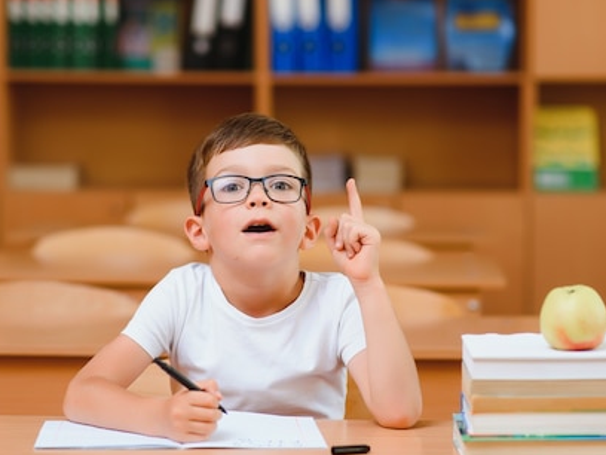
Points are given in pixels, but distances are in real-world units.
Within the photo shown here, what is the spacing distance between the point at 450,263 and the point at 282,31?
1480 mm

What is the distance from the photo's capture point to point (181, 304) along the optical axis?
6.68 ft

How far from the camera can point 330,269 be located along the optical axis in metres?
3.56

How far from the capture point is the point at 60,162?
17.4 feet

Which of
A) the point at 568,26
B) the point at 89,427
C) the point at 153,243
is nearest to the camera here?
the point at 89,427

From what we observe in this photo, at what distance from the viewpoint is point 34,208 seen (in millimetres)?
4860

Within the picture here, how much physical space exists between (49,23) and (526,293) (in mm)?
2061

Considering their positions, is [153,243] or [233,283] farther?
[153,243]

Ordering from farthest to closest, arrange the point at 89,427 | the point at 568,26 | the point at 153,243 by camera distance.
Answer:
the point at 568,26 → the point at 153,243 → the point at 89,427

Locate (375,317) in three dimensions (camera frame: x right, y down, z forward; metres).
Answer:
(0.10, 0.13, 1.83)

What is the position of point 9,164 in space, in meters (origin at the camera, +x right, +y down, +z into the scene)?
(-1.12, -0.24, 4.93)

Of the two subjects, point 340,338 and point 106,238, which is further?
point 106,238

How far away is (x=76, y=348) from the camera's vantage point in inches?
99.0

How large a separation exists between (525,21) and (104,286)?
2152mm

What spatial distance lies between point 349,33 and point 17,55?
49.8 inches

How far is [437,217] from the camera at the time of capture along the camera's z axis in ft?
15.8

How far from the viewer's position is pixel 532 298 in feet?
15.8

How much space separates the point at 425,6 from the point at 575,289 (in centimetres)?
354

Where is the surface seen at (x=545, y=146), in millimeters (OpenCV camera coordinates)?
(924, -308, 4893)

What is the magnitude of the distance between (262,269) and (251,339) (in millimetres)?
138

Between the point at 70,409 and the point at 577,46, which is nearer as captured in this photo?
the point at 70,409

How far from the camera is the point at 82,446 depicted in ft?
5.48

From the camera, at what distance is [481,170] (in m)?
5.27
